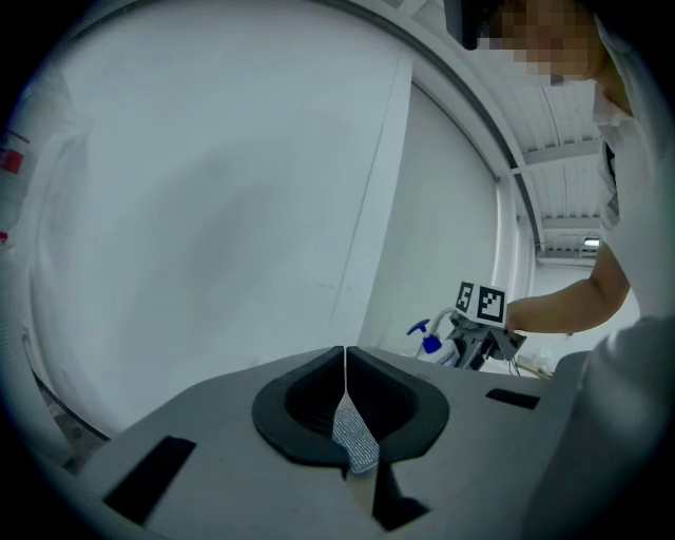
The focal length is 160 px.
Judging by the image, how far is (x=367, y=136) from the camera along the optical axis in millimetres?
396

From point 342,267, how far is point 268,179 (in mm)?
270

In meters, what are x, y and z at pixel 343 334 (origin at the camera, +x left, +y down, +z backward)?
(-0.009, 0.176, -0.410)

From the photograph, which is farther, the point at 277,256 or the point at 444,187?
the point at 444,187

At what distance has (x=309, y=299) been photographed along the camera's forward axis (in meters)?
0.37

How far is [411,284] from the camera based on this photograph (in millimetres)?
692

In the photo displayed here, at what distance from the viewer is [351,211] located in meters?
0.39

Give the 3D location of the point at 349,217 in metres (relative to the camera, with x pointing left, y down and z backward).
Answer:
(-0.025, -0.132, -0.393)

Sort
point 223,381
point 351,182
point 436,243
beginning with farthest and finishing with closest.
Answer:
point 436,243, point 351,182, point 223,381

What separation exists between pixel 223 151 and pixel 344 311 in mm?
490

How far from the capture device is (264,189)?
1.019 feet

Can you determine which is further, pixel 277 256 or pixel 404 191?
pixel 404 191

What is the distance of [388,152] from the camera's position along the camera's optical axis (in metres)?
0.43

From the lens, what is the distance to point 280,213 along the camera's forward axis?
0.33 metres

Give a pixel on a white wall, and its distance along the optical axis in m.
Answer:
(210, 211), 0.271 m

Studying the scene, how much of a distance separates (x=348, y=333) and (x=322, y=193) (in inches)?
14.57

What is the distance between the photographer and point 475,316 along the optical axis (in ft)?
0.64

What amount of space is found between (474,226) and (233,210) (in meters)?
1.38
